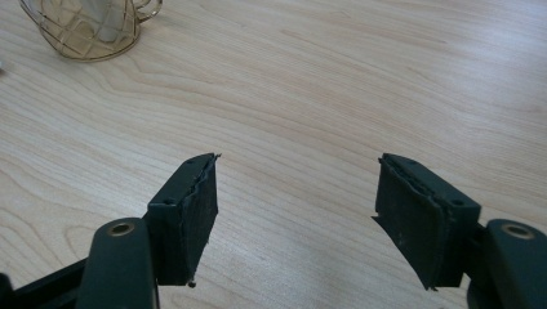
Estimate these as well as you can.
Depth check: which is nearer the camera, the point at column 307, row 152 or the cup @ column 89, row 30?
point at column 307, row 152

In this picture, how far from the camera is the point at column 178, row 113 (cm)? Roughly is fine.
19

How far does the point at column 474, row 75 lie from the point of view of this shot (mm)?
230

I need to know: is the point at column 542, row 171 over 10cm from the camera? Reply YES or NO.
YES

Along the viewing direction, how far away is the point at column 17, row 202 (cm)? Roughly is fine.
15

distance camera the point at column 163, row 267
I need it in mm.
71

